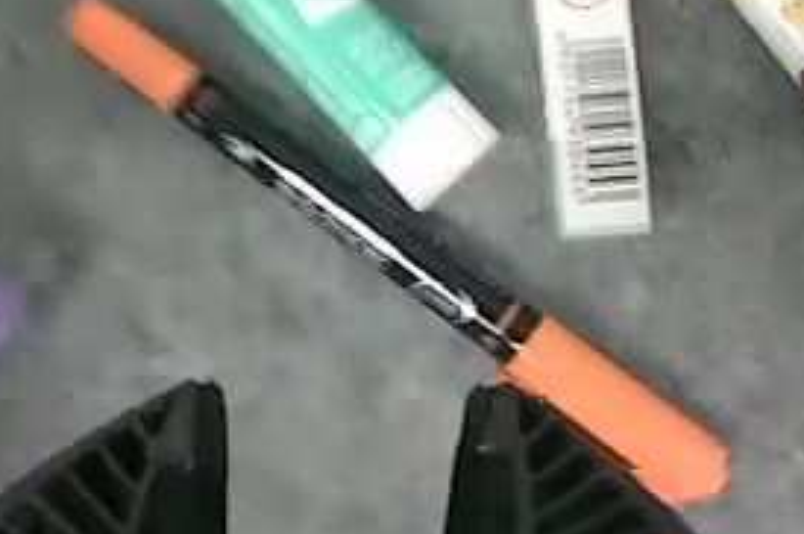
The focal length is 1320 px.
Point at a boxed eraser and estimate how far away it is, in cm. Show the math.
Pixel: (585, 60)
Edges: (541, 70), (637, 60)
Size in pixels = √((637 − 541)² + (70 − 60)²) = 97 px
Physical size ≈ 1.6 cm
Depth = focal length × physical size / size in pixels = 1320 × 1.6 / 97 = 21.8 cm
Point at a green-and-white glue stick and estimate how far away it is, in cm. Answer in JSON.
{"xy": [303, 10], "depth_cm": 22.4}
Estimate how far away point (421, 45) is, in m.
0.242
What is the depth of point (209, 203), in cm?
24.1
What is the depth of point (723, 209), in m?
0.236
